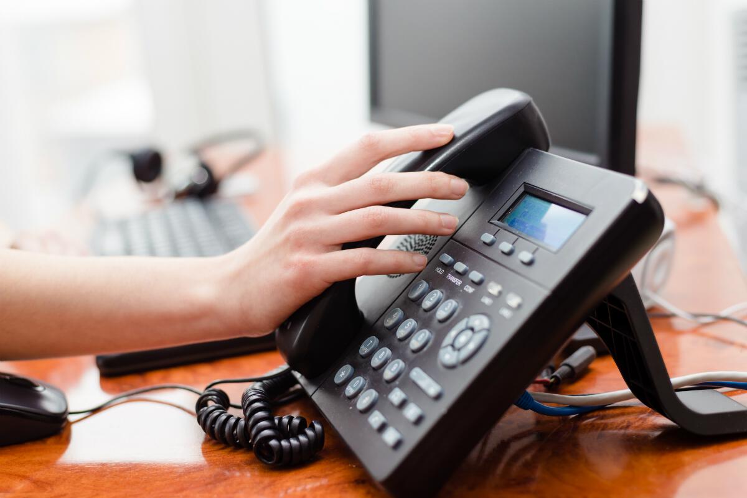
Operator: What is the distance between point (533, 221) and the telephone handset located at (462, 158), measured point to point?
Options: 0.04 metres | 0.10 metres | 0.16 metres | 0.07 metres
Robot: 0.07 metres
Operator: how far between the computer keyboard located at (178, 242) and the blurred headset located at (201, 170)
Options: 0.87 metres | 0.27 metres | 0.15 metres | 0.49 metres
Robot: 0.27 metres
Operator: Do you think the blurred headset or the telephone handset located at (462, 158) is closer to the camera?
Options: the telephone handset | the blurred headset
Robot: the telephone handset
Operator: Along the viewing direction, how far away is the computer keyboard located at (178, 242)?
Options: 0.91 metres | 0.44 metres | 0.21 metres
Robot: 0.91 metres
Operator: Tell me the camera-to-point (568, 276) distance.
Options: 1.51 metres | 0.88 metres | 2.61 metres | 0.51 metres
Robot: 0.51 metres
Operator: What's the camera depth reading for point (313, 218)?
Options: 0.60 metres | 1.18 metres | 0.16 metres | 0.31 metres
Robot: 0.60 metres
